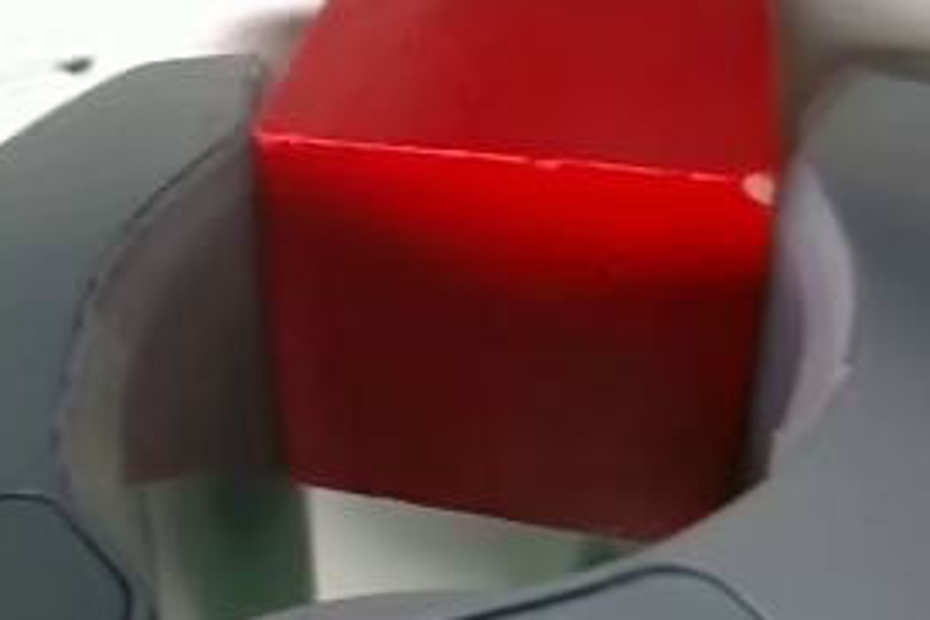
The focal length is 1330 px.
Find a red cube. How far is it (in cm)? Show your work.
Location: (522, 226)
Endpoints: (255, 217), (772, 244)
Size in the image = √((772 - 255)² + (244 - 217)²) = 518 px
Actual size ≈ 4.2 cm
Depth = focal length · actual size / size in the image = 1330 · 4.2 / 518 = 10.8 cm
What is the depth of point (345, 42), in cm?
12.1
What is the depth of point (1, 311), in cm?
9.2
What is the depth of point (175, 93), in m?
0.118
